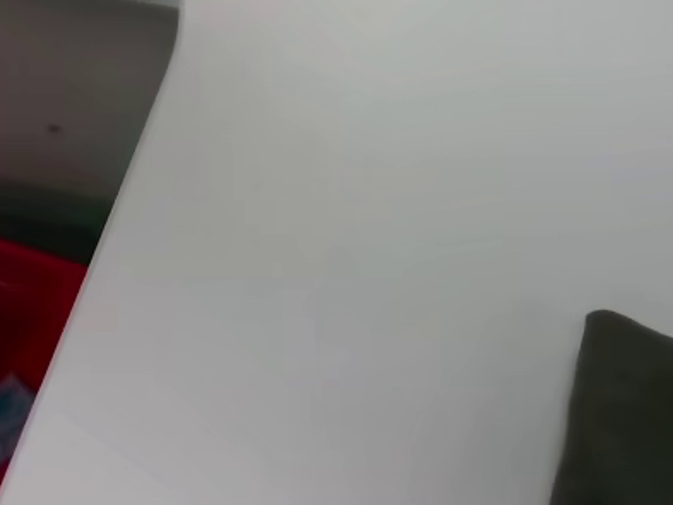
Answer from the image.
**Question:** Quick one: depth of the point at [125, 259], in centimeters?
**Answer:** Depth: 23.6 cm.

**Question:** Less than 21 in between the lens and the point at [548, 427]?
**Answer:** Yep

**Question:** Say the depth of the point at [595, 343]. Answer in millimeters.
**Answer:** Its depth is about 234 mm.

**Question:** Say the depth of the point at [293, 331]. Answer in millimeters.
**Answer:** Looks like 234 mm.

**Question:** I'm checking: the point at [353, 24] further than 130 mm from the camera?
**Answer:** Yep

